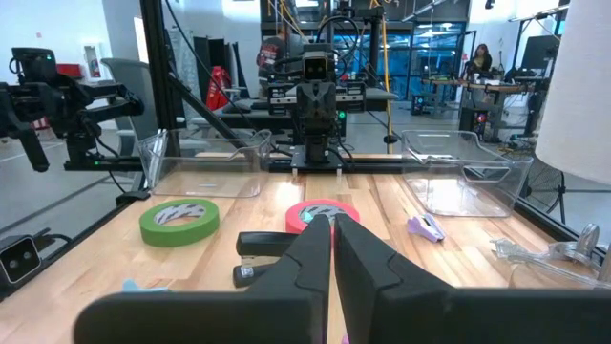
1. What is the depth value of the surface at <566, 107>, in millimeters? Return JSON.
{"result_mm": 249}
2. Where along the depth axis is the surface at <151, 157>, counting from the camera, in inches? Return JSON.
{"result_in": 27.3}
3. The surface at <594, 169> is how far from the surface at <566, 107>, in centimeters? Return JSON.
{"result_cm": 5.4}
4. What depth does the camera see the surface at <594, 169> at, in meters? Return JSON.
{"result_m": 0.230}
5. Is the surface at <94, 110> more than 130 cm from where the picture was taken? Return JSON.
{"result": false}
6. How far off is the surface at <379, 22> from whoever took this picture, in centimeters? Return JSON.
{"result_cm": 149.3}
